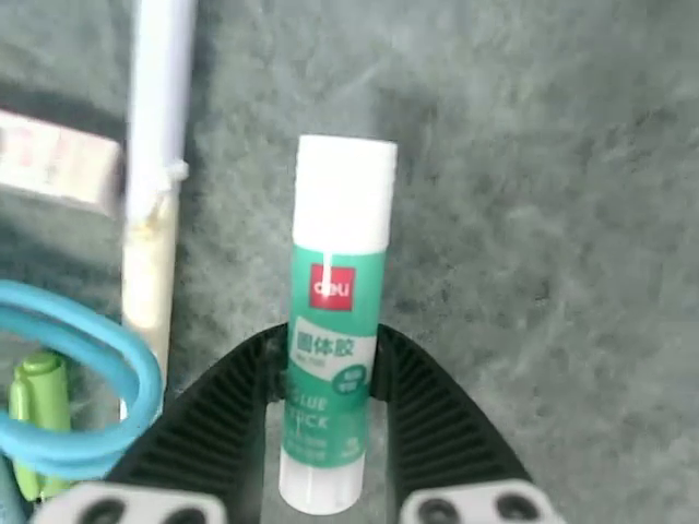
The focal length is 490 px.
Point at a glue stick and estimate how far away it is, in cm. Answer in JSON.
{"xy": [332, 328], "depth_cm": 11.3}
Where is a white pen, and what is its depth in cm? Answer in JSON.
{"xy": [153, 164], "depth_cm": 12.8}
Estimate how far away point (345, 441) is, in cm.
12.2
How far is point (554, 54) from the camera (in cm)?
13.7
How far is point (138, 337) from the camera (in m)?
0.137
